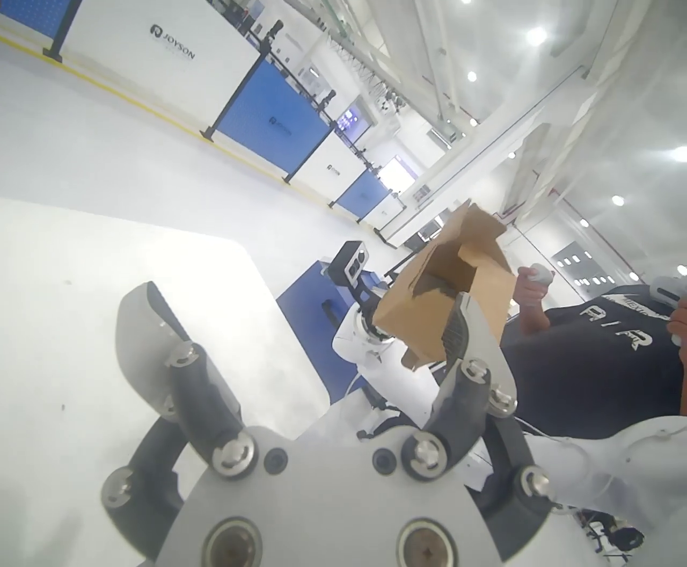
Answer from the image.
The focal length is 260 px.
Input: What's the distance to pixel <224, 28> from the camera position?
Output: 2306 mm from the camera.
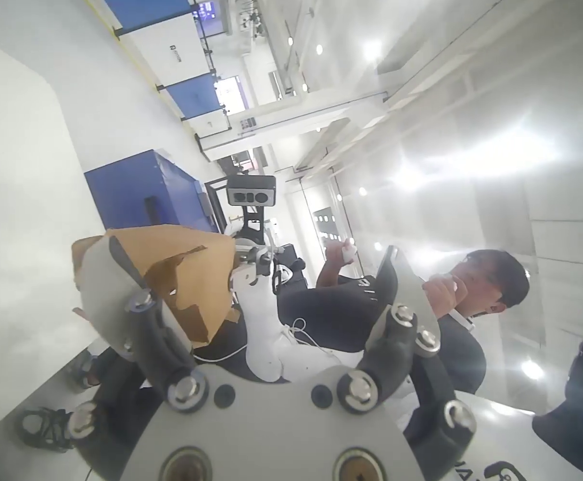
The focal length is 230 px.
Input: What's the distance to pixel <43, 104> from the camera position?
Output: 429 mm from the camera.
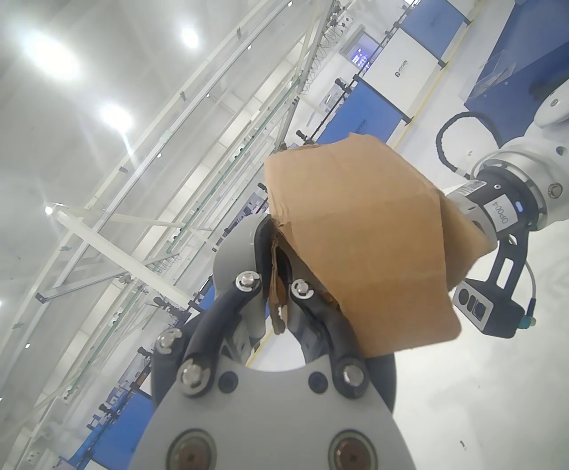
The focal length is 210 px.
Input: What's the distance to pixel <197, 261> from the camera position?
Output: 5748 mm from the camera.
